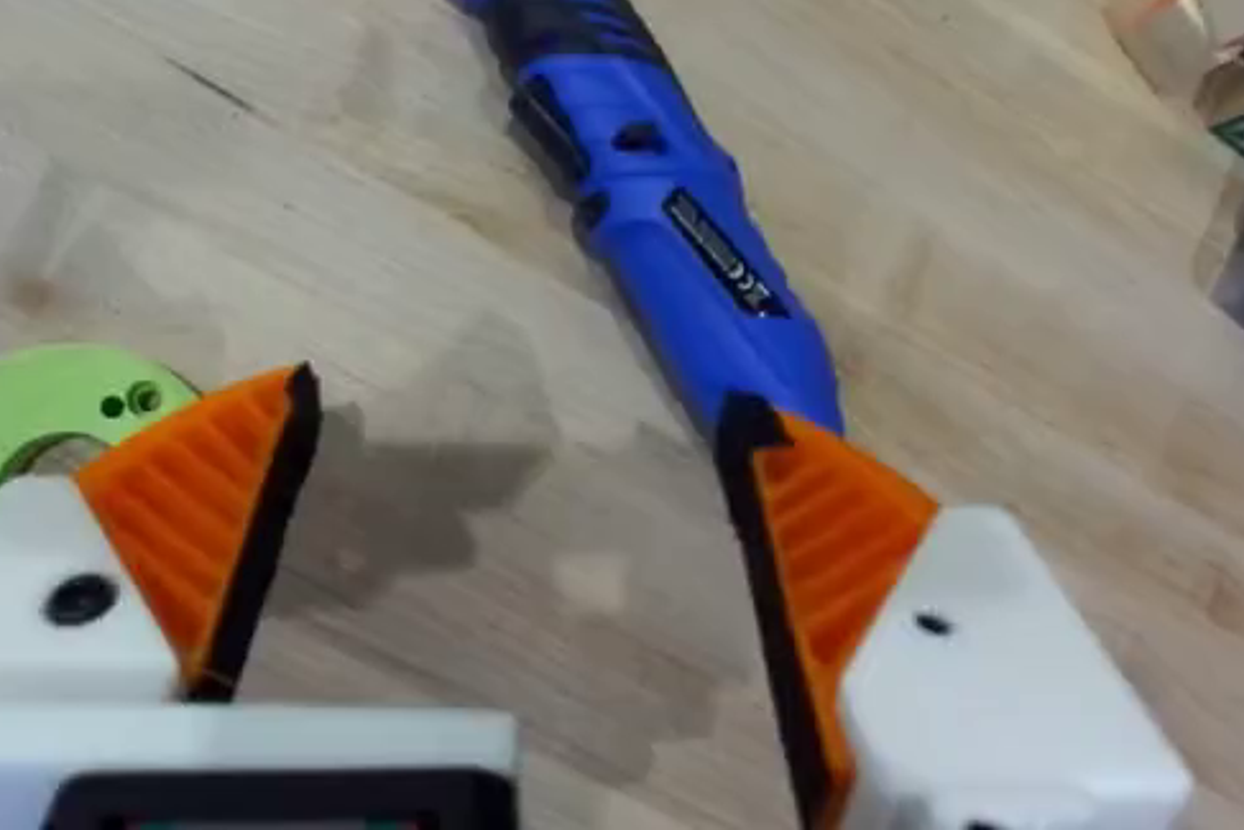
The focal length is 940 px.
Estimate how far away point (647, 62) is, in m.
0.291
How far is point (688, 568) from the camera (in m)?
0.310
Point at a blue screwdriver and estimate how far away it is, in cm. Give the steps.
Location: (644, 172)
Edge pixels: (576, 215), (713, 141)
Span in the image = √((713 − 576)² + (215 − 141)²) = 156 px
True span ≈ 4.8 cm
Distance = focal length × true span / span in the image = 940 × 4.8 / 156 = 28.9 cm
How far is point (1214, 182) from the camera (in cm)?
37.5
